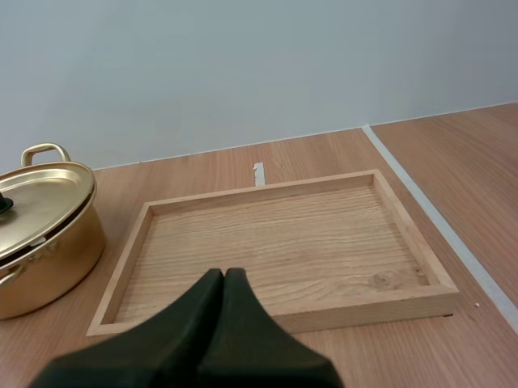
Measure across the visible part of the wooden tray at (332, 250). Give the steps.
True size ≈ 26.1 cm
Opposite edges: (111, 278), (425, 240)
Size in the image = √((425 − 111)² + (278 − 240)²) = 316 px
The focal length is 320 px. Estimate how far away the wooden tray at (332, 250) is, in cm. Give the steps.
Distance = focal length × true size ÷ size in the image = 320 × 26.1 ÷ 316 = 26.4 cm
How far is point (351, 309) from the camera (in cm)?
21.3
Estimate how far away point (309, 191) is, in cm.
34.0
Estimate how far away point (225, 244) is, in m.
0.30
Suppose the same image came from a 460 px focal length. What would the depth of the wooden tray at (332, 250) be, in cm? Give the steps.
Distance = focal length × true size ÷ size in the image = 460 × 26.1 ÷ 316 = 38.0 cm
